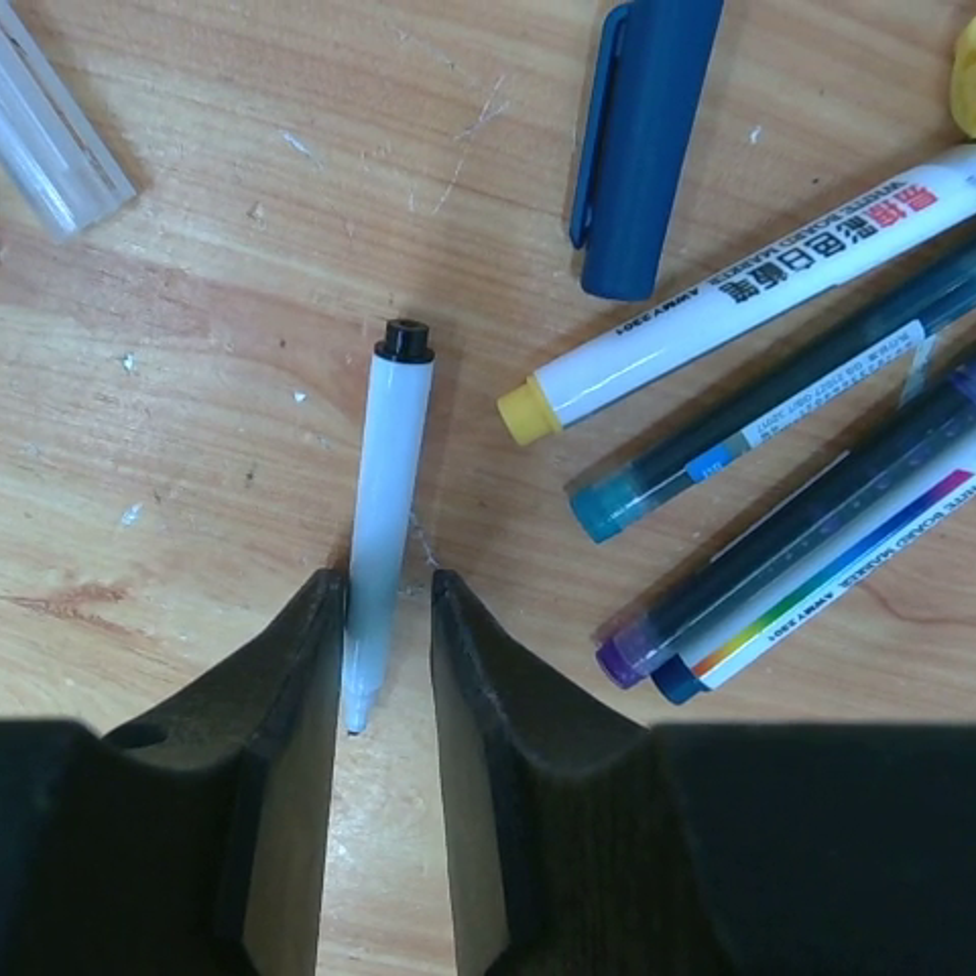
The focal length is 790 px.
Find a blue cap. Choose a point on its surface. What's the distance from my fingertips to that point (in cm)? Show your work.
Where the fingertips would meet: pixel (358, 587), depth: about 14.9 cm
Blue cap: pixel (649, 76), depth: about 10.5 cm
Forward = object depth - fingertip depth = 10.5 - 14.9 = -4.4 cm
Right of the fingertips: about 4.1 cm
Down from the fingertips: about -7.4 cm
Distance = sqrt(forward^2 + right^2 + down^2) = sqrt((-4.4)^2 + 4.1^2 + (-7.4)^2) = 9.5 cm
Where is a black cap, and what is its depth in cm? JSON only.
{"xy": [405, 344], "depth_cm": 12.4}
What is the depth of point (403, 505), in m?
0.137
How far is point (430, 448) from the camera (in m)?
0.140
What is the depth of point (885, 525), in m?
0.132
